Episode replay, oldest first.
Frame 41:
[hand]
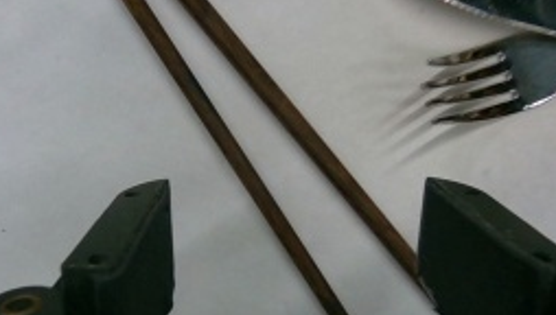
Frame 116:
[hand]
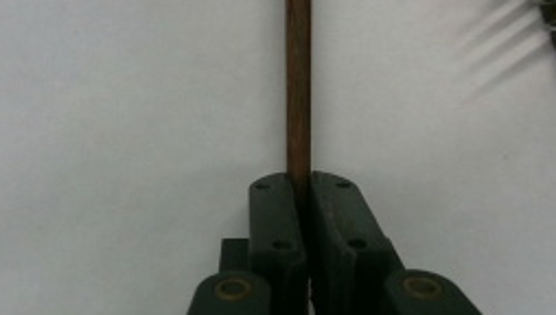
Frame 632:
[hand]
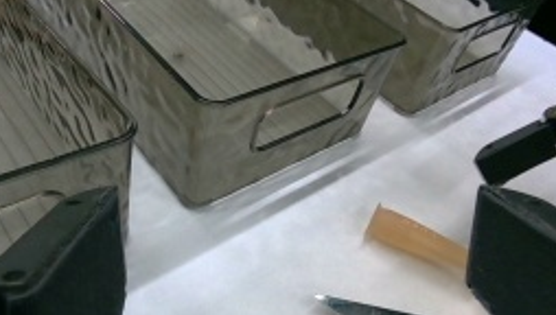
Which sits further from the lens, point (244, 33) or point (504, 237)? point (244, 33)
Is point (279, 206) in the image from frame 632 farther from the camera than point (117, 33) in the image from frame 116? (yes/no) yes
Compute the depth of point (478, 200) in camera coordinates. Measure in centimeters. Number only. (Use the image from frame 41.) 9.1
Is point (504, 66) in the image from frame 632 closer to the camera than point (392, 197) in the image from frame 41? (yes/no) no
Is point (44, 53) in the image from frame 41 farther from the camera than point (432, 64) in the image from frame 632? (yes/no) no
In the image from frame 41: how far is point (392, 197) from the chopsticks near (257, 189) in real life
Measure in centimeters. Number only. 4.3
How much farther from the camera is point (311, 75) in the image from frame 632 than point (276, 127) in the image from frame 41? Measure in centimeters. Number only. 9.5
